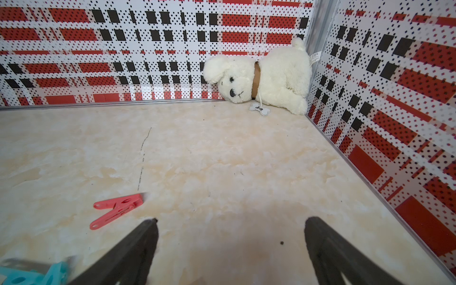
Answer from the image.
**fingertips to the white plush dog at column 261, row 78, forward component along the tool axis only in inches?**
14.3 in

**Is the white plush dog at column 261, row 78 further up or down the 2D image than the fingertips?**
up

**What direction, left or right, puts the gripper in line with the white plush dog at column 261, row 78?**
right

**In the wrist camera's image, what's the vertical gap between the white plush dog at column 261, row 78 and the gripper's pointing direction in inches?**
up 1.5 in

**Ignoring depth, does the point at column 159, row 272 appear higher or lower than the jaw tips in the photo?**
lower

